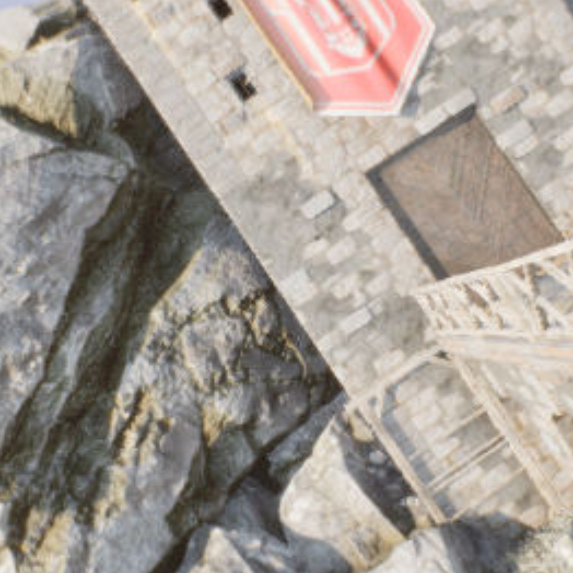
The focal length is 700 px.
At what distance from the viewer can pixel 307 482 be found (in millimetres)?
16369

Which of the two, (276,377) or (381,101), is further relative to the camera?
(276,377)

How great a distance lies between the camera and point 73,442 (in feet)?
50.8

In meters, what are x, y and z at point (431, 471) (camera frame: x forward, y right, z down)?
(15.25, 3.17, 4.01)

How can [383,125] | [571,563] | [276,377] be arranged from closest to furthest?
[571,563] → [383,125] → [276,377]

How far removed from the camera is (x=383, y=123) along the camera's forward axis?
15.8 metres

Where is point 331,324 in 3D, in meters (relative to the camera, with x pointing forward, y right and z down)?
(15.49, 1.00, 0.84)

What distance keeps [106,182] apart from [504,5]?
401 inches

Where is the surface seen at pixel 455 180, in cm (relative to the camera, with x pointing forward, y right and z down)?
(1586, 387, -243)

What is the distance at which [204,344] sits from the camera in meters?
16.6

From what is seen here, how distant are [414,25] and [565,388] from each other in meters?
9.50

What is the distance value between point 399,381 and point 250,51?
26.8 ft

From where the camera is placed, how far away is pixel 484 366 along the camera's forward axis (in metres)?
13.5

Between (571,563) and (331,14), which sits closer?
(571,563)

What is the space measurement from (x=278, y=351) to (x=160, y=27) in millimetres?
8015

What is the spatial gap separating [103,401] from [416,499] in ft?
24.1

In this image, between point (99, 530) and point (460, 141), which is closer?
point (99, 530)

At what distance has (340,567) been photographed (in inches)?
594

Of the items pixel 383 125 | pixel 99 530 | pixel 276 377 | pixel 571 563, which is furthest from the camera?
pixel 276 377

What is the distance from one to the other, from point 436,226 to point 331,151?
9.55 feet

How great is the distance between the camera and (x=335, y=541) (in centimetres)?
1539

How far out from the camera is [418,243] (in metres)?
15.8

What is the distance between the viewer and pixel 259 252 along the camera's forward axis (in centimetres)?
1560
